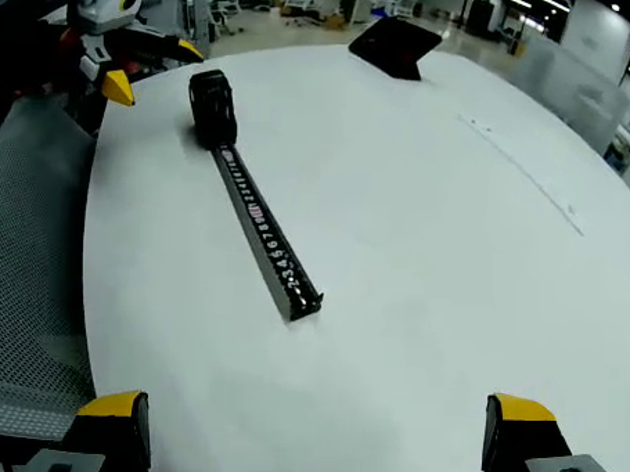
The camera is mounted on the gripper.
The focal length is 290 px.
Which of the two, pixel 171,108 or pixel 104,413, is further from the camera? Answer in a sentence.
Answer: In this photo, of pixel 171,108 and pixel 104,413, the more distant one is pixel 171,108.
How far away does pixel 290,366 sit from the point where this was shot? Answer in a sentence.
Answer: Pixel 290,366 has a depth from the camera of 7.2 inches.
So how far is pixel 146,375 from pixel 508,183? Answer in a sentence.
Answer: The vector from pixel 146,375 to pixel 508,183 has a length of 18.6 inches.
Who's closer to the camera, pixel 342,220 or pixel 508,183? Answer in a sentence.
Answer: Looking at pixel 342,220 and pixel 508,183, the camera sits closer to pixel 342,220.
